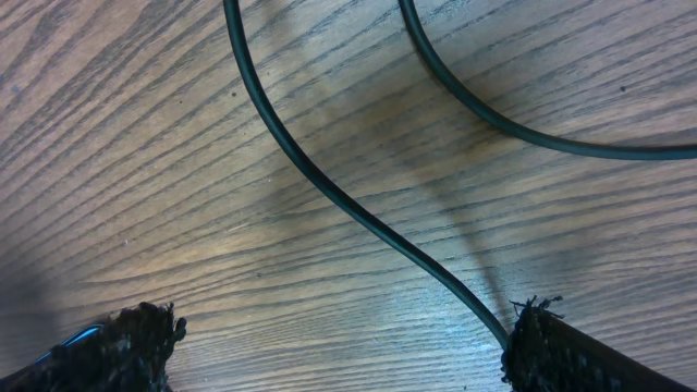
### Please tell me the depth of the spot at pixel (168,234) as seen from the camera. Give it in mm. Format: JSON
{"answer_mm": 180}

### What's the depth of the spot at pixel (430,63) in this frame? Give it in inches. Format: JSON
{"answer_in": 5.0}

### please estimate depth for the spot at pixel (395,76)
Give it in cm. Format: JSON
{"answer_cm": 13.3}

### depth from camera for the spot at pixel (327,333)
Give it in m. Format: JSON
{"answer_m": 0.181}

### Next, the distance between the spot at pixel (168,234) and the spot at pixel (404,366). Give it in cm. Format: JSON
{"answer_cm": 13.8}

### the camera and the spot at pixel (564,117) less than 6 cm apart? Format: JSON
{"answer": false}

